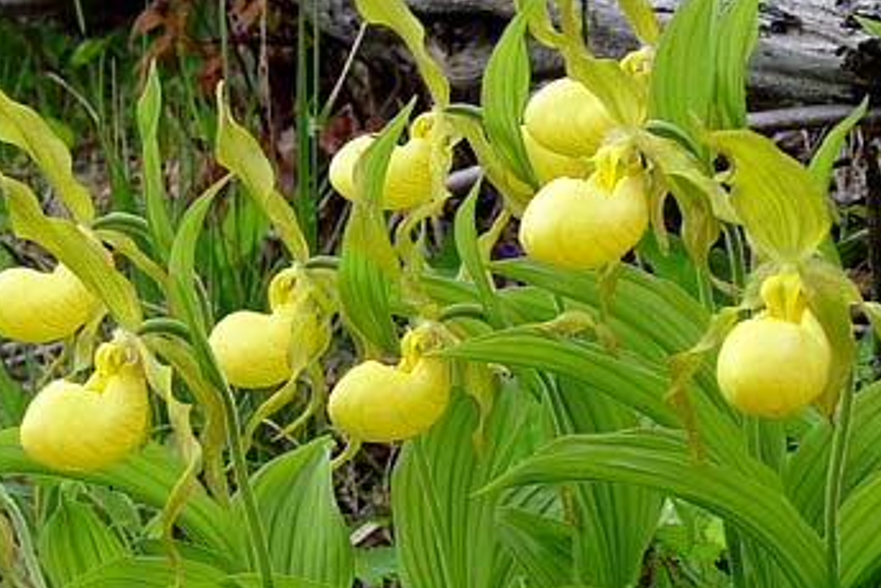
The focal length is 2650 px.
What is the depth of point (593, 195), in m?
0.816
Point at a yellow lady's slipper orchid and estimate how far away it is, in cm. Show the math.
Position in the image: (775, 354)
Endpoints: (757, 415), (795, 272)
Size in the image = sqrt((795 - 757)^2 + (415 - 272)^2) = 148 px
Physical size ≈ 4.3 cm
Depth = focal length * physical size / size in the image = 2650 * 4.3 / 148 = 77.0 cm
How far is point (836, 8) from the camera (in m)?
1.199
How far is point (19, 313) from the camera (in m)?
0.880
